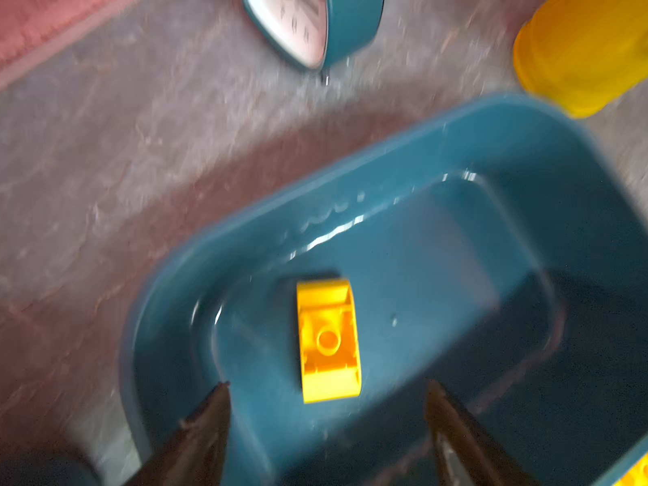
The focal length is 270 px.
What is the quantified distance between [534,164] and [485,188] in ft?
0.110

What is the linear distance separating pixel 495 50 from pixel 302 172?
195mm

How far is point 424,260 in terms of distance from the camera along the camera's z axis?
0.605 ft

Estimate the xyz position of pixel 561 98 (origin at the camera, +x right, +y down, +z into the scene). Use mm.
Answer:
(186, -106, 209)

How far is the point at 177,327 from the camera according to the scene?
0.134 meters

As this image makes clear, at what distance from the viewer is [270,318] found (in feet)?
0.553

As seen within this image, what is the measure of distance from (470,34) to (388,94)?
0.313ft

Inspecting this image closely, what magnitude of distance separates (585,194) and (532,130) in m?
0.044

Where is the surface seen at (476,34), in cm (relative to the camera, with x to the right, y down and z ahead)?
(13.0, -16.6, 22.9)

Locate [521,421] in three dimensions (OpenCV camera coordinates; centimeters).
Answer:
(11.0, 9.3, 15.0)

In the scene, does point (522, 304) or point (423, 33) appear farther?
point (423, 33)

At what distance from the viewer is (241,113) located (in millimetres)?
197

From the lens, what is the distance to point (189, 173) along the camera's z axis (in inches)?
7.34

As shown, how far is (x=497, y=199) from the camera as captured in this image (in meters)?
0.193

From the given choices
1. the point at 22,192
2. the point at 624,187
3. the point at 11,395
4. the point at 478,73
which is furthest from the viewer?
the point at 478,73

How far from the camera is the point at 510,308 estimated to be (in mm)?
183

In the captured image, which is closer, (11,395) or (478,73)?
(11,395)

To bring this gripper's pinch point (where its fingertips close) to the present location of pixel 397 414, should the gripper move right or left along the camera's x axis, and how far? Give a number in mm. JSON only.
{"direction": "right", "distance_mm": 44}

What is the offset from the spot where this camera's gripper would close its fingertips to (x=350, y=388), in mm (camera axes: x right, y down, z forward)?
(14, 23, 54)

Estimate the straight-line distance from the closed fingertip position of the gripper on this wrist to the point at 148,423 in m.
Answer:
0.067

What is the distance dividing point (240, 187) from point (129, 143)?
8.0cm

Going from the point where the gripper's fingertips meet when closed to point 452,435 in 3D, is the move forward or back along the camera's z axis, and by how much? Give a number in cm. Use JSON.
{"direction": "back", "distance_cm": 1.8}

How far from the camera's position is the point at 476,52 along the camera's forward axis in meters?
0.225

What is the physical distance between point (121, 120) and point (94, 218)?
0.216 ft

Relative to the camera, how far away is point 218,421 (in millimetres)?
85

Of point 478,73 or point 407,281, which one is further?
point 478,73

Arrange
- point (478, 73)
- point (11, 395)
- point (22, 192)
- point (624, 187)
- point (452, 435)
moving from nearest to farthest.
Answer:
point (452, 435) < point (624, 187) < point (11, 395) < point (22, 192) < point (478, 73)
